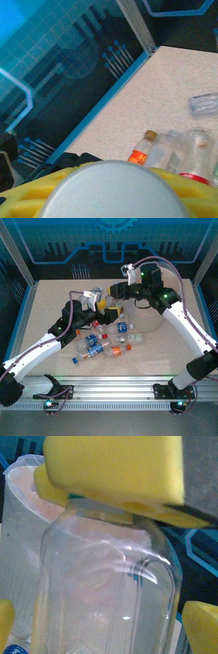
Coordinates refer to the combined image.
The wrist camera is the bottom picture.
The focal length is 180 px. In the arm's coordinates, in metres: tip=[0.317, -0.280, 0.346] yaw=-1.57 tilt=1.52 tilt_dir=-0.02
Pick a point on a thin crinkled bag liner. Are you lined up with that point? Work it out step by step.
Thin crinkled bag liner: pixel (22, 465)
Spot straight below the gripper: (97, 609)
Error right in the image ~ -0.140 m
Error up in the image ~ 0.272 m
Image right, in the arm's axes = (cos(yaw), sin(yaw)) = (cos(-1.57), sin(-1.57)) = (0.001, -1.000)
Image up, in the arm's axes = (-sin(yaw), cos(yaw)) = (1.000, 0.001)
Move = error right * image right + error up * image up = -0.140 * (0.001, -1.000) + 0.272 * (1.000, 0.001) = (0.272, 0.140) m
Target = tip + move = (0.317, -0.280) + (0.272, 0.140) = (0.589, -0.140) m
Distance to move = sqrt(0.272**2 + 0.140**2) = 0.306 m
Lined up (within 0.02 m)? 0.306 >= 0.02, so no
